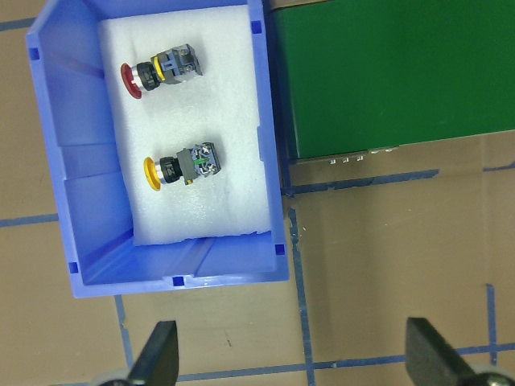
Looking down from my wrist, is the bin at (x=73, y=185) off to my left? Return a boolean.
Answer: True
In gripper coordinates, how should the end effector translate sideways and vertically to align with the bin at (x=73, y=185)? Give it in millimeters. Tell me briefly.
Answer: Shift 187mm to the left and 46mm up.
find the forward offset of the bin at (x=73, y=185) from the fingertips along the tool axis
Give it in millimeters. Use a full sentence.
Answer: To be level with the bin at (x=73, y=185), the gripper must still advance 195mm.
